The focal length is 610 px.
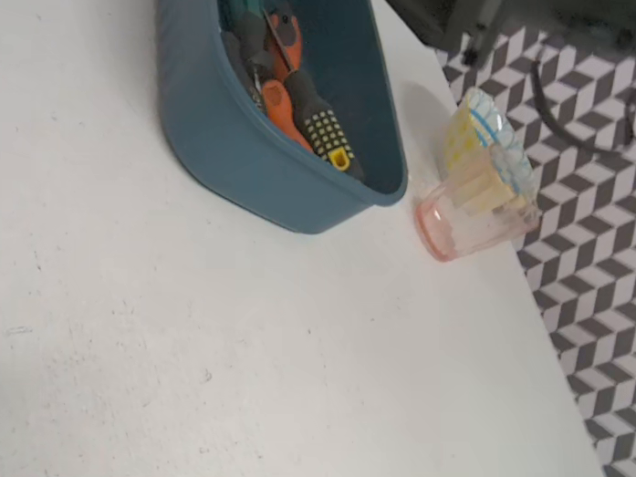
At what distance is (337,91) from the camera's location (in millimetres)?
489

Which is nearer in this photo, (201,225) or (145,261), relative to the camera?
(145,261)

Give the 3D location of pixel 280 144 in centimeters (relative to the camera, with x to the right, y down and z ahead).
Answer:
(-2.3, -4.5, 33.8)

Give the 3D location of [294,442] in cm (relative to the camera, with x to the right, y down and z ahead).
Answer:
(-1.5, 10.7, 33.6)

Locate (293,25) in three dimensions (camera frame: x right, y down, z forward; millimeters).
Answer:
(-24, -148, 490)

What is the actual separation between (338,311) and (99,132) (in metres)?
0.20

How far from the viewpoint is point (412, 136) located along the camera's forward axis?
0.66 metres

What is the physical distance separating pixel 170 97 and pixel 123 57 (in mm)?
43

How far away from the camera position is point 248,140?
1.123 ft

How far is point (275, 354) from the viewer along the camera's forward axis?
35.7 centimetres

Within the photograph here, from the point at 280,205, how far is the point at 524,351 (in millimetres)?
388

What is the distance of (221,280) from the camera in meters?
0.35

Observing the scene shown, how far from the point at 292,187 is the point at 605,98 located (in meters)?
0.53

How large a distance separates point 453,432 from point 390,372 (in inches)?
2.97

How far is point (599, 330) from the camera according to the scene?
75.6cm

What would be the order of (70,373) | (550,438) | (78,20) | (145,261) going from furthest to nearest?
1. (550,438)
2. (78,20)
3. (145,261)
4. (70,373)

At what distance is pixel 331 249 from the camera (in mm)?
459

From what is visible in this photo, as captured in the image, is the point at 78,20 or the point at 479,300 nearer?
the point at 78,20

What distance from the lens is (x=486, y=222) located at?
1.876 feet

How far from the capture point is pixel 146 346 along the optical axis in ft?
0.93

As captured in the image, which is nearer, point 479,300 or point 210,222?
point 210,222

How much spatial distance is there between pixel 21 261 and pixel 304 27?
0.34 metres

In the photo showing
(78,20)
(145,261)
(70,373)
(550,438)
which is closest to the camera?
(70,373)
